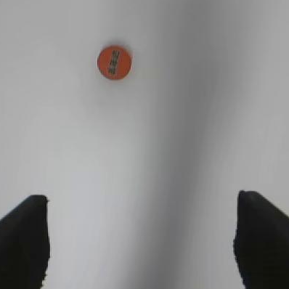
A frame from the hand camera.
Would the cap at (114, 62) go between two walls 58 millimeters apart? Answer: yep
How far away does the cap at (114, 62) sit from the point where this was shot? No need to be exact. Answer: It's 30 centimeters away.
